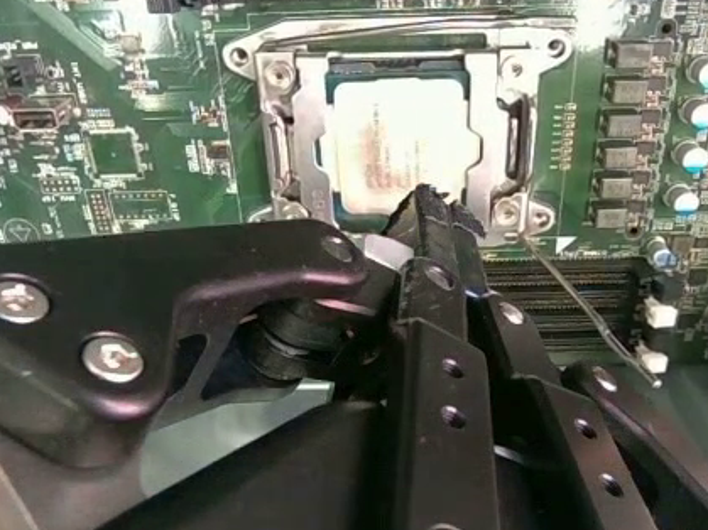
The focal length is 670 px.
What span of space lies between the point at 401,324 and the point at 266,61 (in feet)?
0.401

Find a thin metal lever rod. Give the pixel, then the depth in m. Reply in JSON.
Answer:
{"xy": [578, 299], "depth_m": 0.235}

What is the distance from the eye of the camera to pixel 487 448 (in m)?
0.079

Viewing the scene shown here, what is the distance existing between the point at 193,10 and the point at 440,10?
7.1 cm

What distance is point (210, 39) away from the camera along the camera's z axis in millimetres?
200

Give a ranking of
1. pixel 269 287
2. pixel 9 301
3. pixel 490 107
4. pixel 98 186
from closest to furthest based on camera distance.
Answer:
1. pixel 9 301
2. pixel 269 287
3. pixel 490 107
4. pixel 98 186

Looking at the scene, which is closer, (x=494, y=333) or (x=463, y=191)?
(x=494, y=333)

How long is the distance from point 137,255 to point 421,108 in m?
0.129

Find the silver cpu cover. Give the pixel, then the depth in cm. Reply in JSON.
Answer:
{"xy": [284, 139], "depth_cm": 20.8}

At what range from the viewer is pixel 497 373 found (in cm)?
10.7

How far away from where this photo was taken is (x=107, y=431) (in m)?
0.066

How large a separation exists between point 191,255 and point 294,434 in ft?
0.095

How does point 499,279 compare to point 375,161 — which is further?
point 499,279

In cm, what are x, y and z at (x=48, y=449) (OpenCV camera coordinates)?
(-3.0, 1.8, 6.8)

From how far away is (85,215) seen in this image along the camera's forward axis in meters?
0.232

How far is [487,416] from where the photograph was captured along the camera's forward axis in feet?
0.279

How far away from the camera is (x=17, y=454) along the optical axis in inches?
2.66

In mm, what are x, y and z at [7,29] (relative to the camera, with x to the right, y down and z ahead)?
(-103, -70, 203)

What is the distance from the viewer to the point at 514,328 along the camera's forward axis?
0.119m
